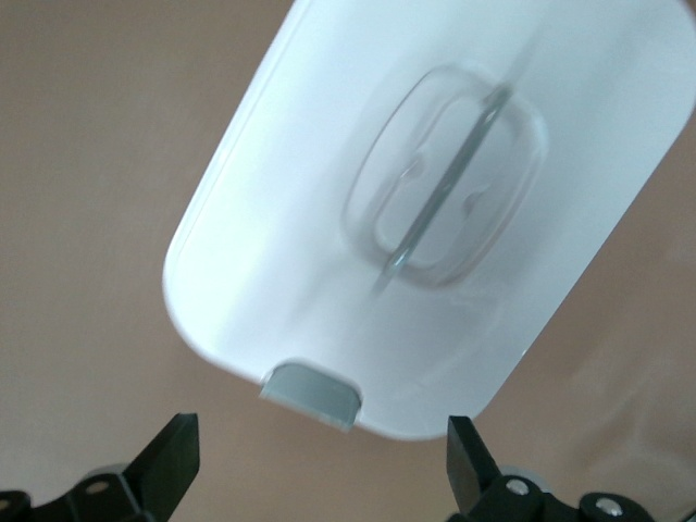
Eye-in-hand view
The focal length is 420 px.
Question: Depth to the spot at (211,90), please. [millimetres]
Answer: 320 millimetres

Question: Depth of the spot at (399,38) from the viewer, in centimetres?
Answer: 23.4 centimetres

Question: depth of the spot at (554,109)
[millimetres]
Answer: 260 millimetres

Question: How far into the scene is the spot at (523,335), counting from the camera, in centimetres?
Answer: 30.6 centimetres

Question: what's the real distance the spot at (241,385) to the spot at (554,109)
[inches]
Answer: 13.4 inches

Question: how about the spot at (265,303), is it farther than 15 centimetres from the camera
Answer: yep

